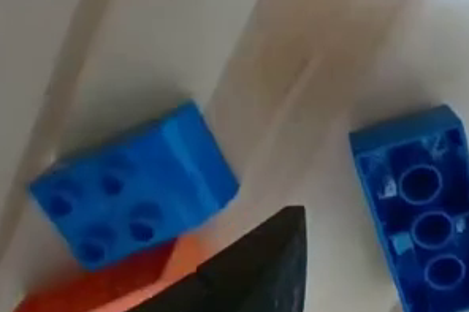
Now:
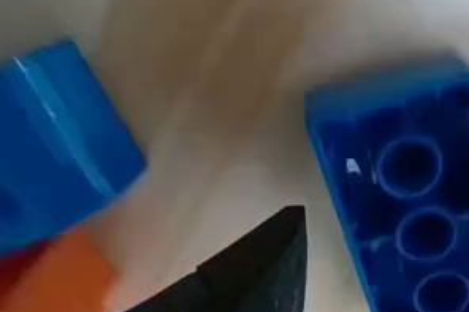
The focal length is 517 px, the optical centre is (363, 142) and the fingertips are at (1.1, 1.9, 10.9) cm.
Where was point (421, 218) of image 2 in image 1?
[429, 218]
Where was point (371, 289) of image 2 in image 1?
[395, 268]
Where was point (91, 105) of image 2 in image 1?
[204, 147]
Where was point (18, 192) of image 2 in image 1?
[161, 206]
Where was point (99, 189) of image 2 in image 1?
[210, 203]
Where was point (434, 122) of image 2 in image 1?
[435, 154]
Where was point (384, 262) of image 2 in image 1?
[404, 249]
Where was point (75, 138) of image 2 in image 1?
[199, 170]
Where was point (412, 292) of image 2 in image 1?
[424, 270]
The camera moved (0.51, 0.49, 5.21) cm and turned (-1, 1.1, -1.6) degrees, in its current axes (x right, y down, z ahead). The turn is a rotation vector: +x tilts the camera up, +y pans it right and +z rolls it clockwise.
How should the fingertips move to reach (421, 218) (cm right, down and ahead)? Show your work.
Match in image 1: (429, 218)
Lens distortion: small
Corrected for the turn = (429, 218) rotated by (1, -1.1, 1.6) degrees = (417, 210)
Disparity in y = 210 - 218 = -8 px, too small to triangulate
Depth ≈ 10.6 cm
Right of the camera = (x - centre x) · depth / focal length = (421 - 363) · 10.6 / 517 = 1.2 cm
Down from the camera = (y - centre y) · depth / focal length = (218 - 142) · 10.6 / 517 = 1.6 cm
Offset = (right, down, depth) - fingertips = (1.2, 1.6, 10.6) - (1.1, 1.9, 10.9) = (0.1, -0.3, -0.3) cm
Would the fingertips close on that exact spot? yes
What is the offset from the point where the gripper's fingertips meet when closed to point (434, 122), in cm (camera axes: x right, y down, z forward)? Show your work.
Match in image 1: (435, 154)
Lens distortion: small
Corrected for the turn = (435, 154) rotated by (1, -1.1, 1.6) degrees = (425, 147)
Disparity in y = 147 - 122 = 25 px
Pixels from centre = 147 - 142 = 5 px
Depth = (focal length · move down - pixels from centre · move ahead) / disparity = (517 · 0.49 - 5 · 5.21) / 25 = (253.33 - 26.05) / 25 = 227.28 / 25 = 9.1 cm
Right of the camera = (x - centre x) · depth / focal length = (434 - 363) · 9.1 / 517 = 1.2 cm
Down from the camera = (y - centre y) · depth / focal length = (122 - 142) · 9.1 / 517 = -0.4 cm
Offset = (right, down, depth) - fingertips = (1.2, -0.4, 9.1) - (1.1, 1.9, 10.9) = (0.1, -2.3, -1.8) cm
Would the fingertips close on that exact spot? no
